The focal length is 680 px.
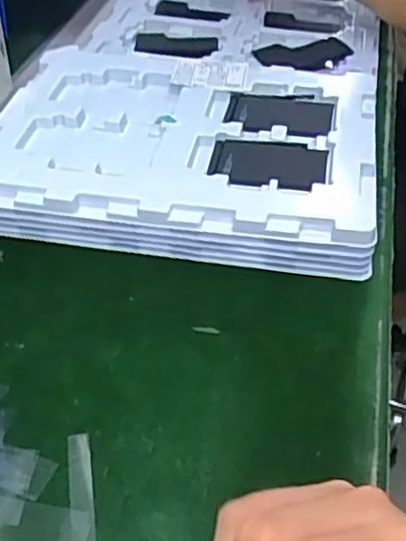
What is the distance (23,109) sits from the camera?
1.693 feet

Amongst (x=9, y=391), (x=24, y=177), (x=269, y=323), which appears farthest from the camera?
(x=24, y=177)

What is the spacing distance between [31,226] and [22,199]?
0.062ft

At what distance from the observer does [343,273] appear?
43.1cm

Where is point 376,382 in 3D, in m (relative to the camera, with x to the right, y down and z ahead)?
(0.097, 0.062, 0.370)

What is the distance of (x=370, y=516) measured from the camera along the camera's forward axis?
192 millimetres

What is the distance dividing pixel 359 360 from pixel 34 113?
302 mm

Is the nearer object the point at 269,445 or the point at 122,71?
the point at 269,445

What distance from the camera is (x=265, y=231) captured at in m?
0.423

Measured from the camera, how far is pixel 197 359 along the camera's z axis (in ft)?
1.246

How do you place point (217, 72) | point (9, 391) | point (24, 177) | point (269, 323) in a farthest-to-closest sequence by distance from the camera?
1. point (217, 72)
2. point (24, 177)
3. point (269, 323)
4. point (9, 391)

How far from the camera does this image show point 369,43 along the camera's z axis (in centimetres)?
64.5

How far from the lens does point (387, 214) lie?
0.494 meters

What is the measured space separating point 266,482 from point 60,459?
0.102 m

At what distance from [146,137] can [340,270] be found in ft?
0.588

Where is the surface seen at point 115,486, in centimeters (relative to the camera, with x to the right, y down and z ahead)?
(-4.2, 10.4, 31.8)

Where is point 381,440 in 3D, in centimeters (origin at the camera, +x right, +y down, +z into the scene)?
(9.2, 8.8, 34.2)

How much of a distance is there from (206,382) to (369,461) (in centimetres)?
9.6

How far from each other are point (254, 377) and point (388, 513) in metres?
0.180

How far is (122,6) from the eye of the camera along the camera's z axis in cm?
71.9

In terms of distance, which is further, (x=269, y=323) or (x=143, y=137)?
(x=143, y=137)

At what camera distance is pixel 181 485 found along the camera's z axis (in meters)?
0.319

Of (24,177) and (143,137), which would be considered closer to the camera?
(24,177)
